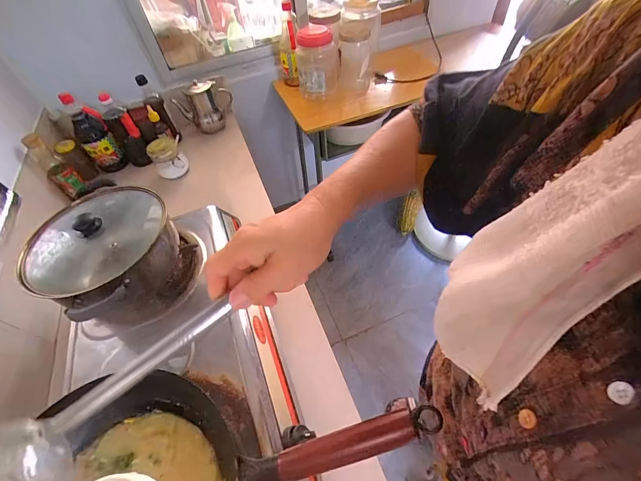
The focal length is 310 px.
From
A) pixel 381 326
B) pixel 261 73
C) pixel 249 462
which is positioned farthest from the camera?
pixel 381 326

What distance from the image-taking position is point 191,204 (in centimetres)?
140.0

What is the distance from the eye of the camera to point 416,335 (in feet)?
4.232

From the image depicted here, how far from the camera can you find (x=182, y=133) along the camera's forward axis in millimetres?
1126

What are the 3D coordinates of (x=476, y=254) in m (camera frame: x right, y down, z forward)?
(0.110, 0.010, 0.219)

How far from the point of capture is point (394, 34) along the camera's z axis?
1.165 metres

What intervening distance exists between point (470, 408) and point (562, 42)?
0.958 feet

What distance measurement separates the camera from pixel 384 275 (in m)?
1.433

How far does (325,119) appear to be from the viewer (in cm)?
103.6

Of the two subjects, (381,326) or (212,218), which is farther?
(381,326)

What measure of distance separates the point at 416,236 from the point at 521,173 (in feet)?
4.504

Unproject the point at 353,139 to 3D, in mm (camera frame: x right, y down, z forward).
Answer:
(121, -374, 1140)

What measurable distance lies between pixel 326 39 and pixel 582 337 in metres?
1.019

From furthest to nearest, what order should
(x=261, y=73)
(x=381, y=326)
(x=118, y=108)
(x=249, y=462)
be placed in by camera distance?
(x=381, y=326), (x=261, y=73), (x=118, y=108), (x=249, y=462)

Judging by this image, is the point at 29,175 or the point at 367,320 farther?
the point at 367,320

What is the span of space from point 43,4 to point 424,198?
113.5 cm

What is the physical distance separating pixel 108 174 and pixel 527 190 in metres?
1.208

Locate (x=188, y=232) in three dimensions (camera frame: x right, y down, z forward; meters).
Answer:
(-0.308, -0.019, 0.720)

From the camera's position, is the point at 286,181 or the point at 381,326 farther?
the point at 286,181

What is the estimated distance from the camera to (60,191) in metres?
0.865

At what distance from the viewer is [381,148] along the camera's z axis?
329 millimetres

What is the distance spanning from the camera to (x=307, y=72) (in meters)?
1.019

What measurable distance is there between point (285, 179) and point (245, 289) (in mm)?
1353
